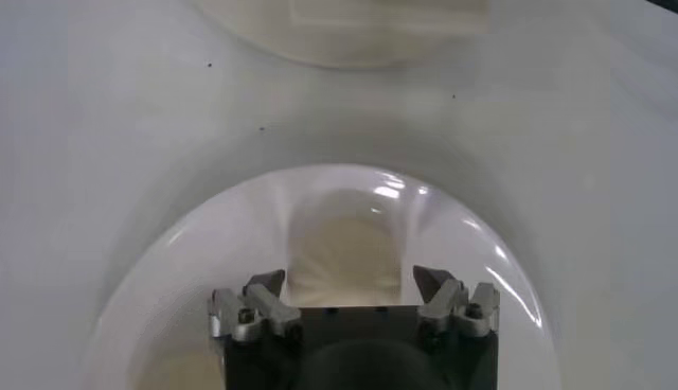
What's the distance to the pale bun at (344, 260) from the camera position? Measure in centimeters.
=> 25.9 cm
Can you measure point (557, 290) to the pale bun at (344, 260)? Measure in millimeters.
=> 179 mm
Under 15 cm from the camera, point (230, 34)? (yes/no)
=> no
